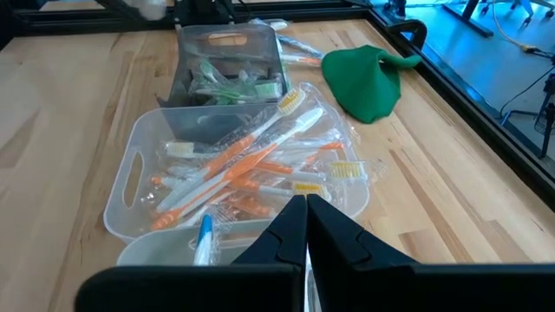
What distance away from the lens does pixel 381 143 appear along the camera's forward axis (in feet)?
1.223

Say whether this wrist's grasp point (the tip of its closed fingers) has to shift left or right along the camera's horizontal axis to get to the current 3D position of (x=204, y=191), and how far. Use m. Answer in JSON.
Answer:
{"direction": "left", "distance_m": 0.078}

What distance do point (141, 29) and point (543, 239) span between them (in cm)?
71.2

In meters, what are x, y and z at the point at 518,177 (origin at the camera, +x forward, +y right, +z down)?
(0.340, 0.287, 0.026)

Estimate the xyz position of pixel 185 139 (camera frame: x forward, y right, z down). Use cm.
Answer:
(29.8, -10.4, -1.8)

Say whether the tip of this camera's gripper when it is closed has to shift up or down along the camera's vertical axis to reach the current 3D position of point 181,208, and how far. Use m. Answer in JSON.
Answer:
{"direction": "down", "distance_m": 0.028}

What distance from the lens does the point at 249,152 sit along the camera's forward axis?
0.247 m

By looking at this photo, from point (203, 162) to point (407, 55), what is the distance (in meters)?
0.447

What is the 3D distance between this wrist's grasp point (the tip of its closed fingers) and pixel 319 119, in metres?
0.165

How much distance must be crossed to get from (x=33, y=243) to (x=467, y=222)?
0.434 m

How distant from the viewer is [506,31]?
277.3cm

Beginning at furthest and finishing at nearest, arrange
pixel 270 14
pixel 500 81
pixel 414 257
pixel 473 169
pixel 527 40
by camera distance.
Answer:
pixel 527 40, pixel 500 81, pixel 270 14, pixel 473 169, pixel 414 257

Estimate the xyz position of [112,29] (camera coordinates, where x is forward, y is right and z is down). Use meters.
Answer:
(0.560, -0.343, -0.256)

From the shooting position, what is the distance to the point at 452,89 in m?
0.437

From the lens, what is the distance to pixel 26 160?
0.331m

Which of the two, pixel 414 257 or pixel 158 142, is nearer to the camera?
pixel 414 257

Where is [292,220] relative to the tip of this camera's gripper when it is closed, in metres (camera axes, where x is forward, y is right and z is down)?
(-0.030, -0.008, 0.000)

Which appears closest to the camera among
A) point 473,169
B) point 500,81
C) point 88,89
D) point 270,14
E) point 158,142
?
point 158,142

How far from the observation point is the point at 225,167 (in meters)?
0.251

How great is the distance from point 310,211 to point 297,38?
0.546 m

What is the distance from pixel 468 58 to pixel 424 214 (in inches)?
106.31

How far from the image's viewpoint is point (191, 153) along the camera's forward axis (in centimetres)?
28.5

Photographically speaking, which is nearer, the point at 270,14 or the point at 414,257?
the point at 414,257

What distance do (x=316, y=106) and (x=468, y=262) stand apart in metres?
0.208

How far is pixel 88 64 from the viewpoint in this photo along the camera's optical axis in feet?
1.571

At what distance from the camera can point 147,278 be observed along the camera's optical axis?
0.111 feet

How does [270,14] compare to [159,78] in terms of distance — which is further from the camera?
[270,14]
